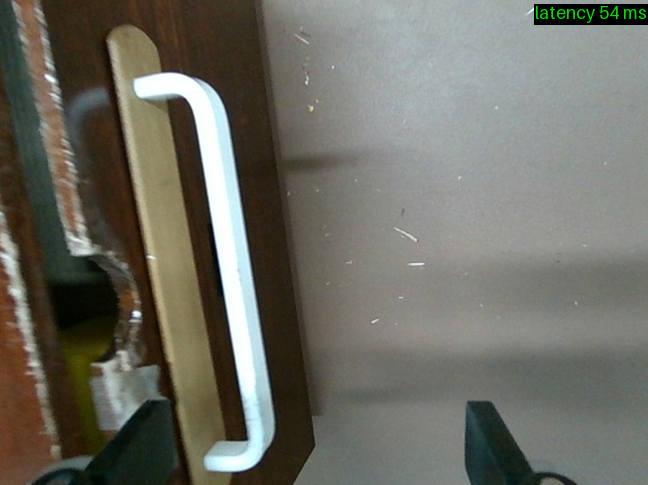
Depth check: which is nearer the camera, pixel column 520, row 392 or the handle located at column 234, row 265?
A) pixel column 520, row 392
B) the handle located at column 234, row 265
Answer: B) the handle located at column 234, row 265
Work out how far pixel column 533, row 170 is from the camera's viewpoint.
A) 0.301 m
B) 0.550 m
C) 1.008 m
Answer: A) 0.301 m
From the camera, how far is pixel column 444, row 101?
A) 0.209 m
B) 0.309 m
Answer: B) 0.309 m
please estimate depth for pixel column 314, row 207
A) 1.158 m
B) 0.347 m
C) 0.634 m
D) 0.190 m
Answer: B) 0.347 m
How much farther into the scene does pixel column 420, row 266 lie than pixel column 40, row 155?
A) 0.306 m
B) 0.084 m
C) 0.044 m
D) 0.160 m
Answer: D) 0.160 m
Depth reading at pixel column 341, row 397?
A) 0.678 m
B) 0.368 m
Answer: B) 0.368 m
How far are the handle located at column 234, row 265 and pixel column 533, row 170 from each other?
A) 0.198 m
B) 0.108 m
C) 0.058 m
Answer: A) 0.198 m
